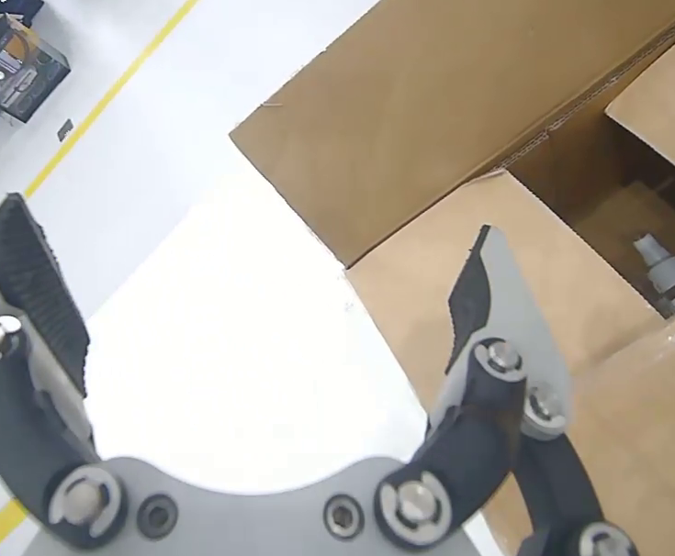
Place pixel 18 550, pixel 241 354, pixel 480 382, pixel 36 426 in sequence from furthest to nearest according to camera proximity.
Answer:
pixel 18 550, pixel 241 354, pixel 480 382, pixel 36 426

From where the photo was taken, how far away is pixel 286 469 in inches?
17.00

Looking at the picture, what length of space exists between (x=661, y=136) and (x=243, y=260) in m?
0.38

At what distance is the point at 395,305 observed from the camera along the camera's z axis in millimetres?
285

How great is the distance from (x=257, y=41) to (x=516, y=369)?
1.77 meters

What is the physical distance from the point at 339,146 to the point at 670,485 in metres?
0.22

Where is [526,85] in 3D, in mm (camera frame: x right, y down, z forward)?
(114, -115, 269)

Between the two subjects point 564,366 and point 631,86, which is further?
point 631,86

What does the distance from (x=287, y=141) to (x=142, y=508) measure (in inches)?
9.10

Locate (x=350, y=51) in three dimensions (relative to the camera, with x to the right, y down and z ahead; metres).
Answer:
(0.009, -0.132, 0.246)

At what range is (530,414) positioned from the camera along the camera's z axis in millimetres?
90

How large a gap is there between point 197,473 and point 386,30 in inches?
17.64

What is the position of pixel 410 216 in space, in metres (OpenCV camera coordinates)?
(0.048, -0.041, 0.297)

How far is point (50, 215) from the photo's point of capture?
182.8cm

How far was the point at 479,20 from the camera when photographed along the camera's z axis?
0.25 m

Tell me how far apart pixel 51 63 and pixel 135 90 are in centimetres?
88.3

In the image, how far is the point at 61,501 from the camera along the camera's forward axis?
5.8 cm

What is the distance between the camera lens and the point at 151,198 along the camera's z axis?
1553 millimetres

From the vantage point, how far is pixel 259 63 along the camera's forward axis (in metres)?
1.52

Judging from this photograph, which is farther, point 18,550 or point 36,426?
point 18,550

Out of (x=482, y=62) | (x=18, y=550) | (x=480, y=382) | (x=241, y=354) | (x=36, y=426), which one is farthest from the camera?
(x=18, y=550)

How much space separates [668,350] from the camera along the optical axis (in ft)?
0.72
